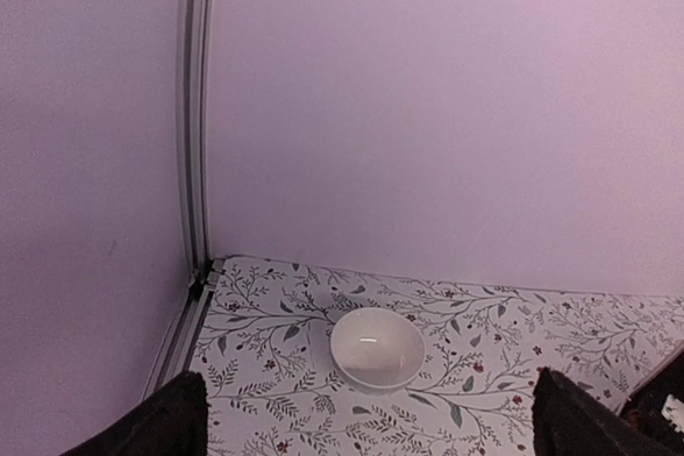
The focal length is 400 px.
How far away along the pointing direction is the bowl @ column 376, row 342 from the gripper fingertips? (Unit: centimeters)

about 29.9 centimeters

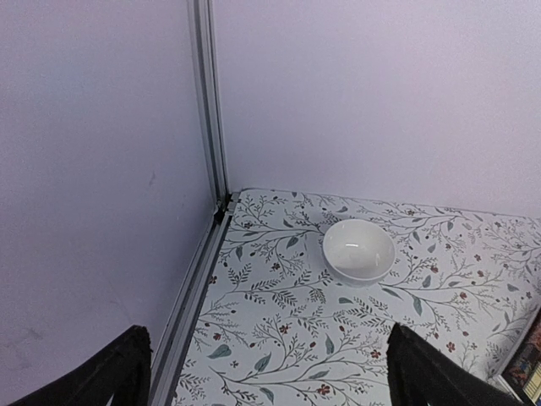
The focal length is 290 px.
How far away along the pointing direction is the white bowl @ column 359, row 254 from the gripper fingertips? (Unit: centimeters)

about 31.0 centimeters

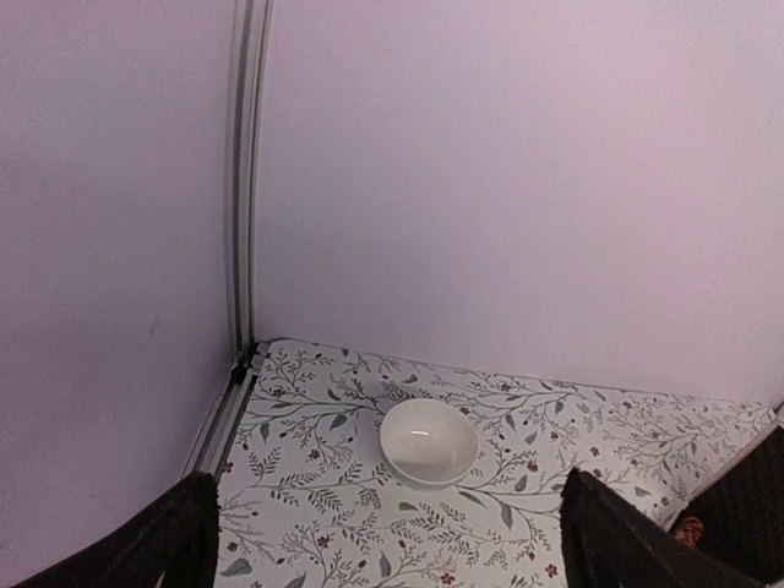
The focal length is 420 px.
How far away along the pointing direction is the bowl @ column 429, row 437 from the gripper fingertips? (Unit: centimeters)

about 30.1 centimeters

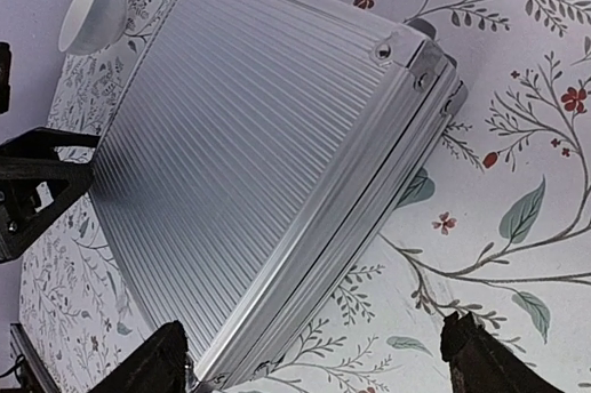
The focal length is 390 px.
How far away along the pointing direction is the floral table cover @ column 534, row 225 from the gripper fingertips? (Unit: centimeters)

about 6.1 centimeters

